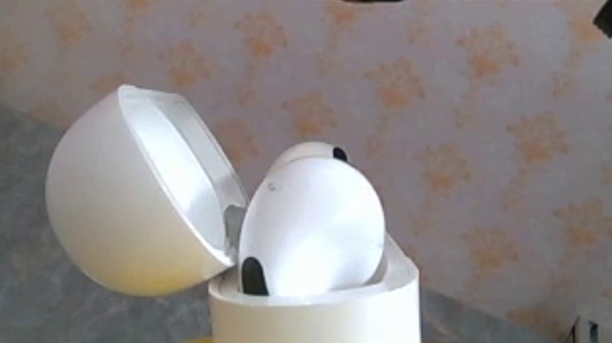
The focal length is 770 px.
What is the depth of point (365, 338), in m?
0.07
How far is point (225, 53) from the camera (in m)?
0.78
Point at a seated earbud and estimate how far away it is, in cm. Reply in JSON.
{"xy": [314, 223], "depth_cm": 7.4}
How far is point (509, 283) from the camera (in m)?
0.76
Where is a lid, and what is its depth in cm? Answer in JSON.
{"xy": [141, 188], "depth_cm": 6.8}
